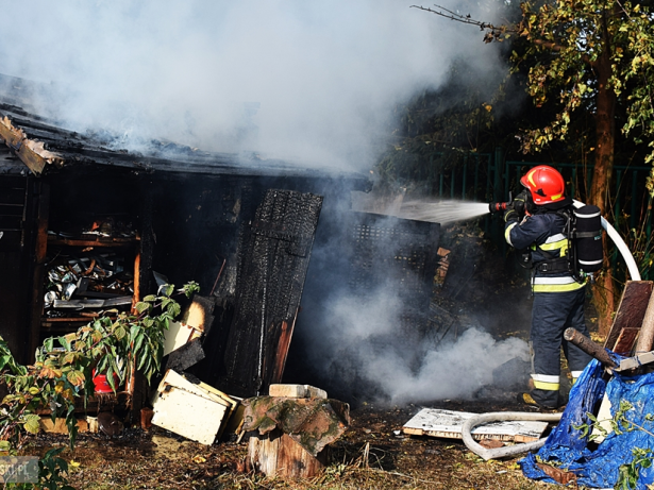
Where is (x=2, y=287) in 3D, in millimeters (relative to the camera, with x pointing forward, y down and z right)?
(5546, 367, -2795)

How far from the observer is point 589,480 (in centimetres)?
448

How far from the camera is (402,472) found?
4.85m

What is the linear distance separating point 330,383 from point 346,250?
157cm

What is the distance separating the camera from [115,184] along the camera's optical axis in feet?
21.4

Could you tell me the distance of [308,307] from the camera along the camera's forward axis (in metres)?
7.45

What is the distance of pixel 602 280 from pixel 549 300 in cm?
279

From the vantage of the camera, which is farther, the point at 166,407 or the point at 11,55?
the point at 11,55

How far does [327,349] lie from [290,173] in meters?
2.01

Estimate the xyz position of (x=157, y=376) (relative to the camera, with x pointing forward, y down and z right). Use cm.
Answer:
(597, 122, -157)

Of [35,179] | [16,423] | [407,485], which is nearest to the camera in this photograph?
[16,423]

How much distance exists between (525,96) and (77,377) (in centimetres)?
861

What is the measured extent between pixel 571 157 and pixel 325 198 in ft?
13.9

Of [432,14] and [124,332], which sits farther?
[432,14]

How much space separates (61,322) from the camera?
585 centimetres

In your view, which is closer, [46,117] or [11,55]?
[46,117]

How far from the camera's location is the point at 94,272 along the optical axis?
20.5ft

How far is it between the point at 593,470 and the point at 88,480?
3528mm

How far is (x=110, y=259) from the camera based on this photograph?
644cm

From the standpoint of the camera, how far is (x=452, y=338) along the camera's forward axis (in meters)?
7.57

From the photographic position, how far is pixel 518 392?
271 inches

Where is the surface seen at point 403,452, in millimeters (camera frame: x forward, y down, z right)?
(5291, 1707, 630)

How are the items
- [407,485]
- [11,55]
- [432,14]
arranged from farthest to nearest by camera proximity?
1. [11,55]
2. [432,14]
3. [407,485]
